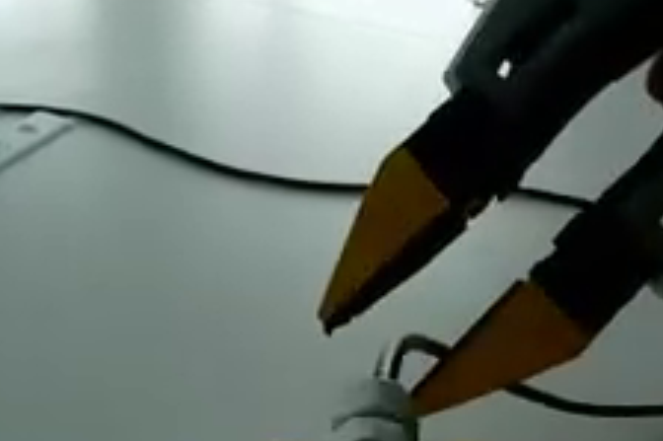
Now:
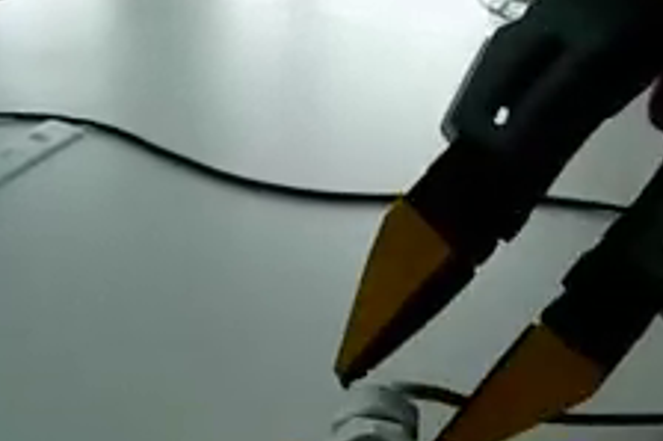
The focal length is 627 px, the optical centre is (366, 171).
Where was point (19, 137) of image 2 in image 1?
[7, 129]
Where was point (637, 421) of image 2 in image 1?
[637, 413]
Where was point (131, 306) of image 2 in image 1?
[123, 300]
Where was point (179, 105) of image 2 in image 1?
[165, 97]
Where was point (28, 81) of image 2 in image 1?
[13, 72]
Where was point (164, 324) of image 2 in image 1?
[156, 318]
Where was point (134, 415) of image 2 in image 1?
[129, 411]
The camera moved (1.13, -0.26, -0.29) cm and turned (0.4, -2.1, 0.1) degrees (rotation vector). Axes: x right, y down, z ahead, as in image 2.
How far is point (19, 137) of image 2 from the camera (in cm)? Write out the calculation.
In image 1: (7, 129)
Lens distortion: too large to triangulate
Depth ≈ 56.4 cm
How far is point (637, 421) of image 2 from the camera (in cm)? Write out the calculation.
In image 1: (637, 413)
Lens distortion: too large to triangulate
Depth ≈ 31.6 cm
